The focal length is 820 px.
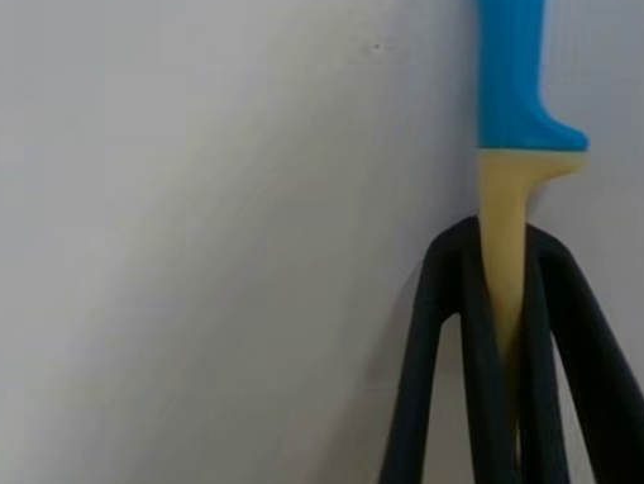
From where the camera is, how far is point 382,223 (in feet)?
0.400

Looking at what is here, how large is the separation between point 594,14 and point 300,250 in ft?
0.179

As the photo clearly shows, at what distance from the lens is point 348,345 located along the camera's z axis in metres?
0.125

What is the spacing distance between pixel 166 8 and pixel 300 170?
1.13 inches

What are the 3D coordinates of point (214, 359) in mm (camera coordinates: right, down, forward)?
(-16, 18, 128)

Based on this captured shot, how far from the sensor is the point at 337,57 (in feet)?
0.388

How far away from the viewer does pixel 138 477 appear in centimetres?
13.2

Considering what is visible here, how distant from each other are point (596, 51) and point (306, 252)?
0.051m

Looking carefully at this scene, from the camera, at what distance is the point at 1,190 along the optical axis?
12.7cm

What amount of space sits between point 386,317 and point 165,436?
4.0 centimetres

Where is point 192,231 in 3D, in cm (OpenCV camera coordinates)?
(-1.8, -0.1, 12.5)

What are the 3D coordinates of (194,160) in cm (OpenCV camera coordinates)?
(-1.8, -1.2, 12.3)

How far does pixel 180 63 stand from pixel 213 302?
35 millimetres

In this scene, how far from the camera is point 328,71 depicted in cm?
11.9

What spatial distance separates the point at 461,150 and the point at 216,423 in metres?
0.057

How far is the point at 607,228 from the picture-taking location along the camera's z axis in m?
0.118

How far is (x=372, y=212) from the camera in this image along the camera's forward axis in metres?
0.122

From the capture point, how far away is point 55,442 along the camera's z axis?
133 mm
